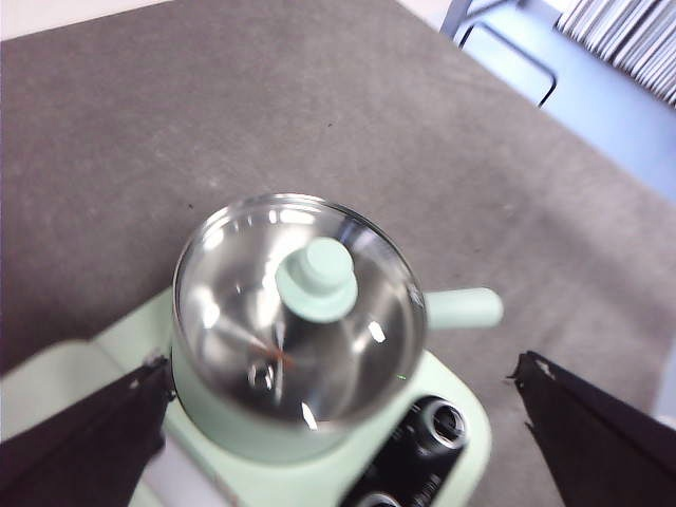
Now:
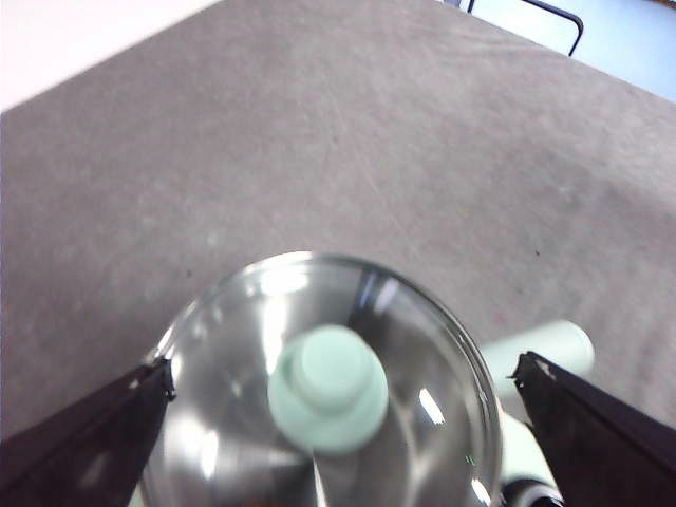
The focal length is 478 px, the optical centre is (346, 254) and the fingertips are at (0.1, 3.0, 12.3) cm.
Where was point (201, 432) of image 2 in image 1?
[210, 302]
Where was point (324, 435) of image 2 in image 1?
[310, 307]
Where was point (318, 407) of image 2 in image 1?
[311, 285]
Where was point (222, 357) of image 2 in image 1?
[233, 260]
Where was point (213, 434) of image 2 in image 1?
[217, 307]
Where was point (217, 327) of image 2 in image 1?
[234, 235]
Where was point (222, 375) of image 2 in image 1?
[230, 273]
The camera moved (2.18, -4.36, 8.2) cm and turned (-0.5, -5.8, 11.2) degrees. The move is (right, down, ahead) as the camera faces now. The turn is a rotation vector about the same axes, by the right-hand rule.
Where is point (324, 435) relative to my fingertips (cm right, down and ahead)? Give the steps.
Match in image 1: (310, 307)
Lens distortion: small
Corrected for the turn = (310, 307) rotated by (0.5, 5.8, -11.2) degrees = (369, 304)
Shift in y = 304 - 435 = -131 px
Pixels from centre = 304 - 254 = 50 px
Depth = (focal length * move down - pixels from centre * move ahead) / shift = (478 * (-4.36) - 50 * 8.2) / (-131) = (-2084.08 - 410) / (-131) = -2494.08 / (-131) = 19.0 cm
Right of the camera = (x - centre x) * depth / focal length = (324 - 346) * 19.0 / 478 = -0.9 cm
Down from the camera = (y - centre y) * depth / focal length = (435 - 254) * 19.0 / 478 = 7.2 cm
From the fingertips = (right, down, depth) - fingertips = (-0.9, 7.2, 19.0) - (0.1, 3.0, 12.3) = (-1.0, 4.2, 6.7) cm
If I closed now, would that point be between the fingertips? no
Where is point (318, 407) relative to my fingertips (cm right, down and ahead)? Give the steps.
Match in image 1: (311, 285)
Lens distortion: small
Corrected for the turn = (311, 285) rotated by (0.5, 5.8, -11.2) degrees = (365, 282)
Shift in y = 282 - 407 = -125 px
Pixels from centre = 282 - 254 = 28 px
Depth = (focal length * move down - pixels from centre * move ahead) / shift = (478 * (-4.36) - 28 * 8.2) / (-125) = (-2084.08 - 229.6) / (-125) = -2313.68 / (-125) = 18.5 cm
Right of the camera = (x - centre x) * depth / focal length = (318 - 346) * 18.5 / 478 = -1.1 cm
Down from the camera = (y - centre y) * depth / focal length = (407 - 254) * 18.5 / 478 = 5.9 cm
From the fingertips = (right, down, depth) - fingertips = (-1.1, 5.9, 18.5) - (0.1, 3.0, 12.3) = (-1.2, 2.9, 6.2) cm
If I closed now, would that point be between the fingertips? no
